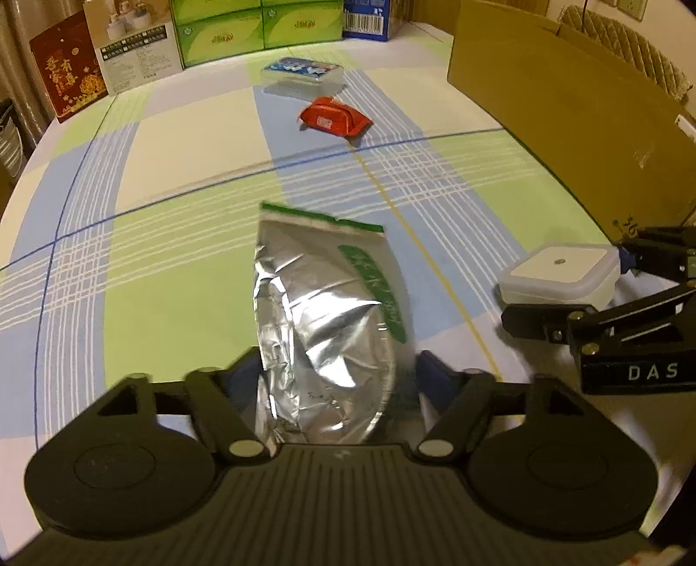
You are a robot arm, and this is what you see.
Verify: the silver foil pouch at pixel (322, 314) has smaller depth from the camera than the checked tablecloth at pixel (173, 270).
1) No 2) Yes
2
Range to the surface at (349, 373)?
1) 4.2 centimeters 2) 2.5 centimeters 3) 12.0 centimeters 4) 7.1 centimeters
3
is the surface at (212, 38) behind the surface at (616, 236) depth-wise
1) No 2) Yes
2
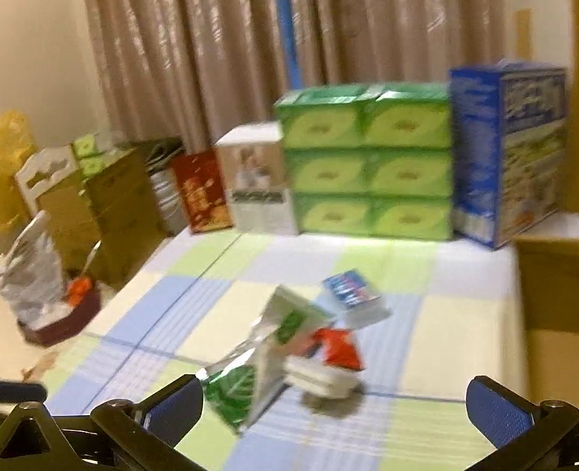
Verify: the tall blue carton at pixel (510, 150) has smaller depth from the camera than the surface at (442, 400).
1) Yes 2) No
2
Range to the surface at (146, 33)?
1) 302.3 centimeters 2) 85.6 centimeters 3) 160.9 centimeters
3
is the surface at (507, 373) behind the surface at (476, 18) depth-wise
1) No 2) Yes
1
